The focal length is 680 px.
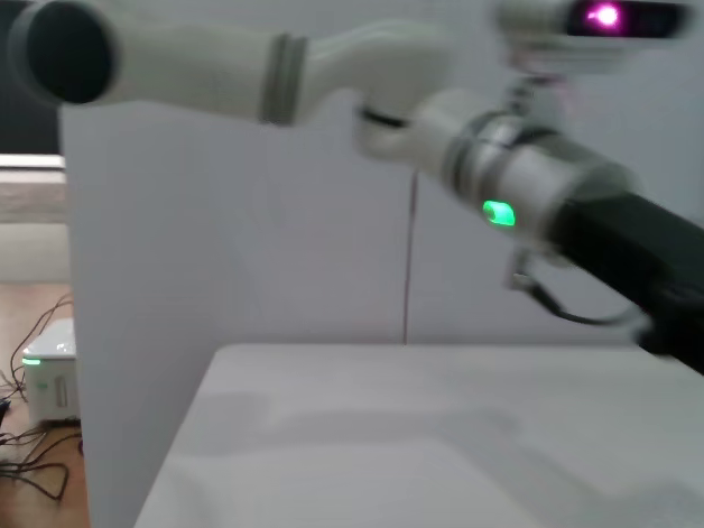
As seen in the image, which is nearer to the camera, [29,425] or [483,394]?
[483,394]

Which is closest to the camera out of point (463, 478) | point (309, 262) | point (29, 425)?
point (463, 478)

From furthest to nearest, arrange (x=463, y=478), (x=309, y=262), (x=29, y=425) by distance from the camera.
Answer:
(x=29, y=425) > (x=309, y=262) > (x=463, y=478)

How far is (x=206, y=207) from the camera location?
0.771 meters

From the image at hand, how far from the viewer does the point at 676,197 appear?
2.645ft

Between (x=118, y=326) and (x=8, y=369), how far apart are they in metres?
2.135

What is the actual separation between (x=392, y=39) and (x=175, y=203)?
0.385m

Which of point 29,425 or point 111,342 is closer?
point 111,342

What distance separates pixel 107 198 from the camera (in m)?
0.763

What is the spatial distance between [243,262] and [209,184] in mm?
98

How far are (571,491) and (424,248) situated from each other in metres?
0.347

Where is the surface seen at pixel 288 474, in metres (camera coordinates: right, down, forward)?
(-0.049, 0.162, 0.524)

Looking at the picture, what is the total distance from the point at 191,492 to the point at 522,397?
0.348m

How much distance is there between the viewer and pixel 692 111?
2.557ft

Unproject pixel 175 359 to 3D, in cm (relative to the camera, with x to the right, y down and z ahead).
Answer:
(-21.0, 11.4, 81.5)

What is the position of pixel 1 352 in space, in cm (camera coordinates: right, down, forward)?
(-141.0, 35.7, 277.8)

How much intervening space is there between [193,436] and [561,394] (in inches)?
14.56

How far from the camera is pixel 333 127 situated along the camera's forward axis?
2.482 ft

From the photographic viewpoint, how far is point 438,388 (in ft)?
2.282

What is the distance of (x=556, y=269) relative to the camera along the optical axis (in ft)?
2.689

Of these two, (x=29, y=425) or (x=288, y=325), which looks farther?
(x=29, y=425)

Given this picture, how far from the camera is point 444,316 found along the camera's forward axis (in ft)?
2.703

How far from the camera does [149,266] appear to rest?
0.785 m
